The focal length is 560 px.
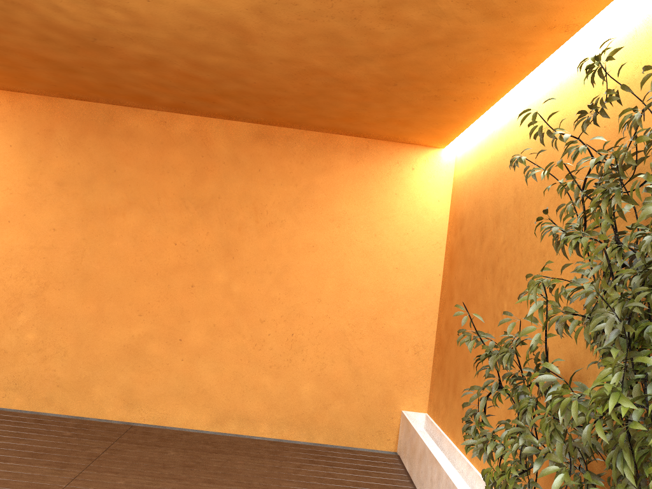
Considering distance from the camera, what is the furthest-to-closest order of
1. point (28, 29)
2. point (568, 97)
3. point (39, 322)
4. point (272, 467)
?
1. point (39, 322)
2. point (272, 467)
3. point (28, 29)
4. point (568, 97)

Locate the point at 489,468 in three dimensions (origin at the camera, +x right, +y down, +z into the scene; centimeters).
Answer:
(72, 99, 249)

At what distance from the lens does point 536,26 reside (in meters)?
2.88

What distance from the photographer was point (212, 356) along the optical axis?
5.42 meters

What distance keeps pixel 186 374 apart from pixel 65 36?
3.11 meters

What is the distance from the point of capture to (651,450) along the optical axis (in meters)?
1.57

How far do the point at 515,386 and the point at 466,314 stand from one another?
245 centimetres

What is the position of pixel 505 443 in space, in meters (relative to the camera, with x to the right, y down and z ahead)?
(0.70, 0.77, 2.18)

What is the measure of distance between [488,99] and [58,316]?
4.30 m

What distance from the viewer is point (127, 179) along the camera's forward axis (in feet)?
17.9

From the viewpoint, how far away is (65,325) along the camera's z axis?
17.6ft

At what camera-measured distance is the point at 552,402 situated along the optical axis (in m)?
1.74

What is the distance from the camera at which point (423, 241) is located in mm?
5559

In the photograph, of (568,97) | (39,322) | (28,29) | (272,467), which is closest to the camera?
(568,97)

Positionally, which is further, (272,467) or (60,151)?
(60,151)

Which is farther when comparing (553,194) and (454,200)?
(454,200)

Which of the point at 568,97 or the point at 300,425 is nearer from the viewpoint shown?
the point at 568,97

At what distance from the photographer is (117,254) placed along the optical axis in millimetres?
5430

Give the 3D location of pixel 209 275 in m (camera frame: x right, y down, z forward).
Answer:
(-1.12, 0.30, 5.46)

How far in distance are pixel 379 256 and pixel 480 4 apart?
3084mm

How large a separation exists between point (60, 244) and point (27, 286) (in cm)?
50

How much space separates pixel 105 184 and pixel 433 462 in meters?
3.87

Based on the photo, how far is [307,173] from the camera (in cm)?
554
